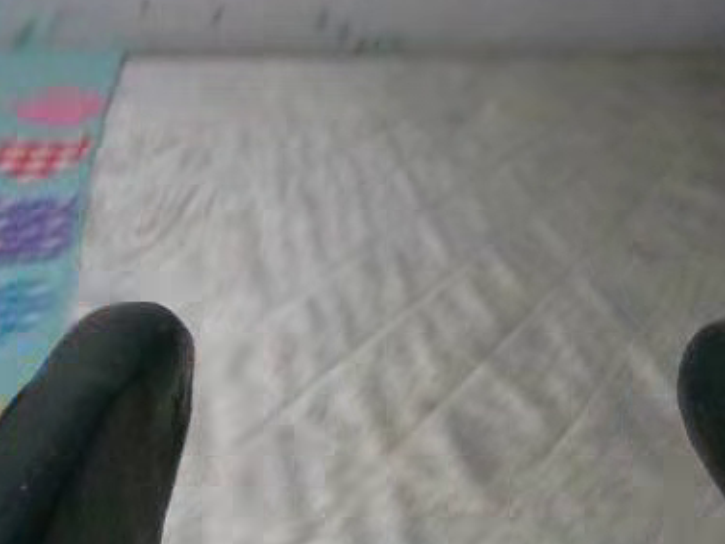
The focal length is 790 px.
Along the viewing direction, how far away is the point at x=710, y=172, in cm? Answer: 104.7 centimetres
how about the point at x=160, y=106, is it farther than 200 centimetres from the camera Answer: Nope
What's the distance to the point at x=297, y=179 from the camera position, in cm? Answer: 94.2 centimetres
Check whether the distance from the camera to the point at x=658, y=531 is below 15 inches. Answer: Nope
